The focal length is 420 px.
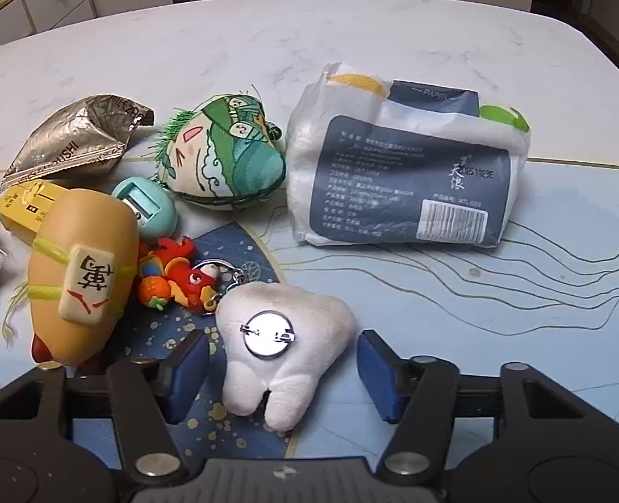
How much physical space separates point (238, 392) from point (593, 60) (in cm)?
43.7

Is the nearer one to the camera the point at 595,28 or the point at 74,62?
the point at 74,62

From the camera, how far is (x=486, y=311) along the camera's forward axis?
0.179m

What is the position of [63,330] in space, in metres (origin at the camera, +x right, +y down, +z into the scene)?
(-0.096, 0.032, 0.145)

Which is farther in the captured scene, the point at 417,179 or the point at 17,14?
the point at 17,14

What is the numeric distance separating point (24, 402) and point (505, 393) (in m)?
0.100

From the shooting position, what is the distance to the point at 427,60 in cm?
31.5

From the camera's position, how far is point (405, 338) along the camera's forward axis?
0.175 m

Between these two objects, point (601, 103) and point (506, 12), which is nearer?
point (601, 103)

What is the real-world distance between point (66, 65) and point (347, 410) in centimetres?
43.6

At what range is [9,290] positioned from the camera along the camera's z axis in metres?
0.199

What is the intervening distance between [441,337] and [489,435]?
4.9cm

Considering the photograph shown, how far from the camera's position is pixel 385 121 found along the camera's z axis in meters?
0.176

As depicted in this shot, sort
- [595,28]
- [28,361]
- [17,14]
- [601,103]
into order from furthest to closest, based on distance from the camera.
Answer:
[595,28], [17,14], [601,103], [28,361]

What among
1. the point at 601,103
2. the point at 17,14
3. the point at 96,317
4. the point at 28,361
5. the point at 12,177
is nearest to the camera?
the point at 96,317

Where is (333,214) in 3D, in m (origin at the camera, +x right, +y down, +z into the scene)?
(0.011, -0.016, 0.191)

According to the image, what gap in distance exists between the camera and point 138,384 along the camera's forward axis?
0.270 ft

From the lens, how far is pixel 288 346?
13.2 cm

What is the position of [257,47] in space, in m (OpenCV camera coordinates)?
(-0.044, -0.179, 0.343)

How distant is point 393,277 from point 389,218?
1.07 inches

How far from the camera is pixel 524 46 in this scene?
0.335m

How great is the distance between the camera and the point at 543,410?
0.075 meters
